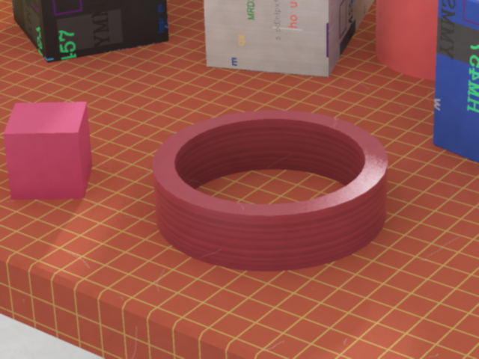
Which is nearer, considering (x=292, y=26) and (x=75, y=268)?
(x=75, y=268)

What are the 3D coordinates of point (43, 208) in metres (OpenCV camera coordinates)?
(-0.081, 0.012, 0.572)

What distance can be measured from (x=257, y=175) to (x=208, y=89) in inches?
3.77

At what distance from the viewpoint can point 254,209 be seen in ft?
1.69

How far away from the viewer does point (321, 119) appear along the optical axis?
22.98 inches

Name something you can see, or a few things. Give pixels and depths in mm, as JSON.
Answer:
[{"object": "cube", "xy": [48, 150], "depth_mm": 568}]

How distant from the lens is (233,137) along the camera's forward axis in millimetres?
586

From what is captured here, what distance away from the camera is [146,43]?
0.73 metres

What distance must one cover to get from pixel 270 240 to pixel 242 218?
0.53 inches

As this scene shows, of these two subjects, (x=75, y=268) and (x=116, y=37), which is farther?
(x=116, y=37)

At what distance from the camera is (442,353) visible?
1.544ft

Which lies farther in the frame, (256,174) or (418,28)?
(418,28)

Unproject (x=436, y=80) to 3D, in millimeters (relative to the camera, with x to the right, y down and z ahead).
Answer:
(85, -43, 597)

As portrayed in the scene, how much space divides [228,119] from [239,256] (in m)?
0.09

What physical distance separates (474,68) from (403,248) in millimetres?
93

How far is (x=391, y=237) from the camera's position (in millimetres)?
542

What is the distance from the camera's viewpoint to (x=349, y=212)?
20.53 inches

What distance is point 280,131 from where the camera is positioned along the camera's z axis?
0.59 m
